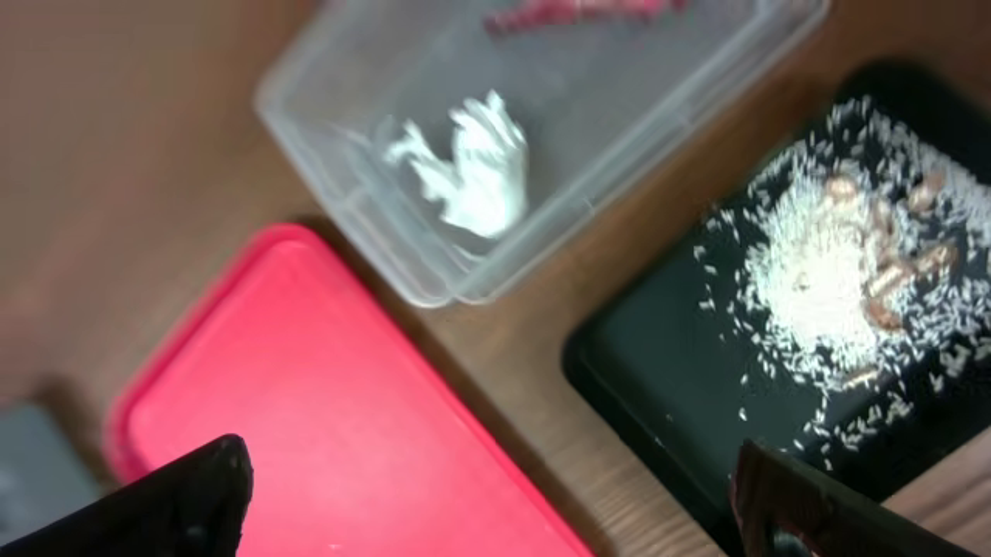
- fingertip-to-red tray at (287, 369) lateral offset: Left 176 millimeters.
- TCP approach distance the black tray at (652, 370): 221 millimeters.
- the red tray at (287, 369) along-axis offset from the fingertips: 283 millimeters.
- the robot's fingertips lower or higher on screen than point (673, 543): Higher.
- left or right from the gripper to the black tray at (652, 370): Right.
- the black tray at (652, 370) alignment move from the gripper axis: Right 111 millimeters / down 134 millimeters.
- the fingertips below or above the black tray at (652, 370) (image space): Below.
